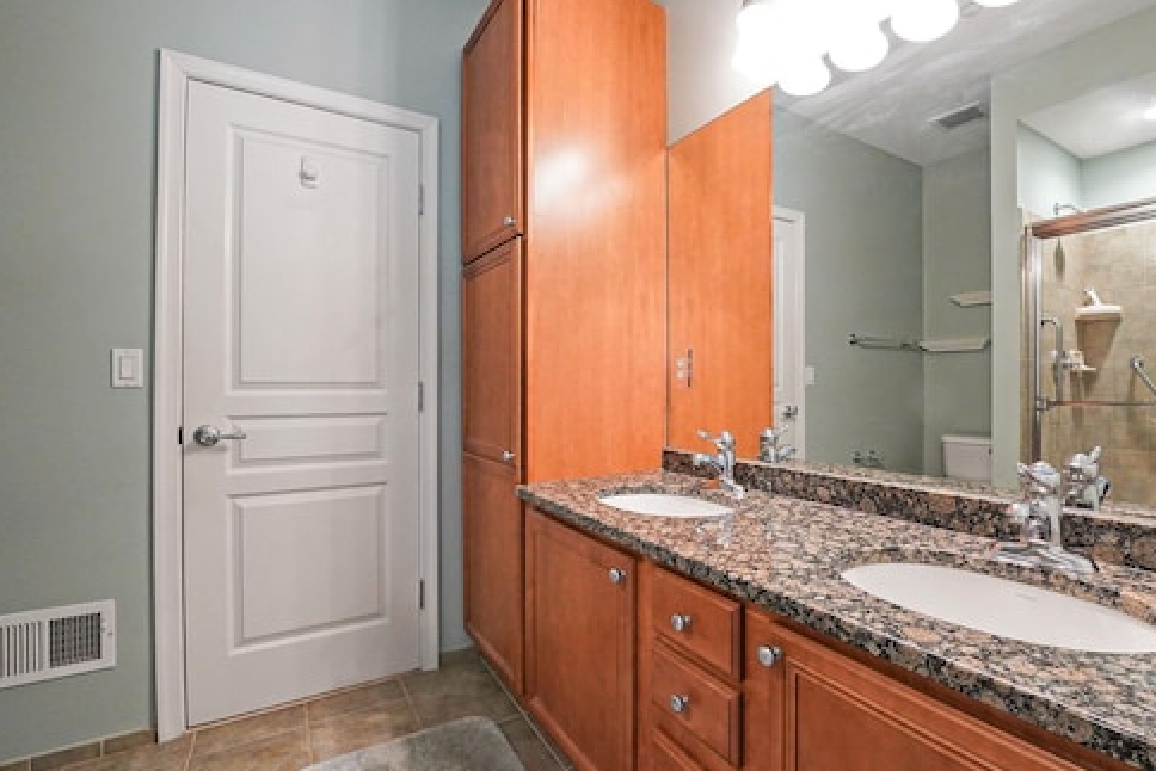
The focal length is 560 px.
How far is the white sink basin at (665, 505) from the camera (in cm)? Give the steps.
Edges: (598, 501), (732, 510)
Physical size ~ 38.9 cm
Apparent size = sqrt((732 - 598)**2 + (510 - 501)**2) = 134 px
Depth = focal length * physical size / apparent size = 560 * 38.9 / 134 = 162.6 cm
